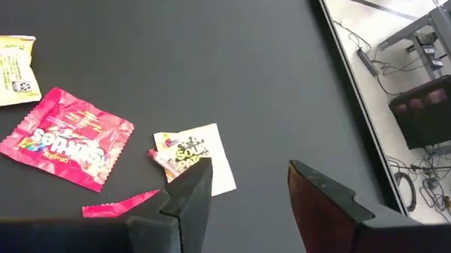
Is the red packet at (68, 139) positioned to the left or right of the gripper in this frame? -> left
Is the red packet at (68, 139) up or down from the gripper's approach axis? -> down
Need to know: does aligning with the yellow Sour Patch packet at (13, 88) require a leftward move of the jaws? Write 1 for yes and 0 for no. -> 1
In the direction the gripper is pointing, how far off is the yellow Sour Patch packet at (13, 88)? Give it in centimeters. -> 11.1 cm
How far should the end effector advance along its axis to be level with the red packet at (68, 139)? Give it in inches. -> 4.2 in
